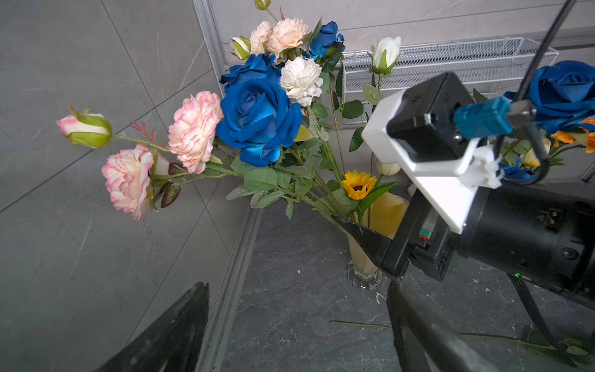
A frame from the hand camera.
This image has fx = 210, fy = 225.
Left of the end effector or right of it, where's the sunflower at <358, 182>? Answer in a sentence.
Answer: Horizontally, the sunflower at <358, 182> is offset from the gripper to the right.
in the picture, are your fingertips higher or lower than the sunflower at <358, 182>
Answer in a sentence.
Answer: The fingertips are lower in the picture.
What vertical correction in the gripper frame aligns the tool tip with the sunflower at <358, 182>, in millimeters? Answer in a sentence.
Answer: The TCP, moving up or down in the gripper's frame to center on the sunflower at <358, 182>, needs to go 110 mm down.
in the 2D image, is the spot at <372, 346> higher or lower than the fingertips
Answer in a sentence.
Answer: The spot at <372, 346> is lower in the 2D image.
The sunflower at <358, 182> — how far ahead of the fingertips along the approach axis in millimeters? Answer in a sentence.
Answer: Moving straight along its axis, the tool tip reaches the level of the sunflower at <358, 182> after 309 mm.
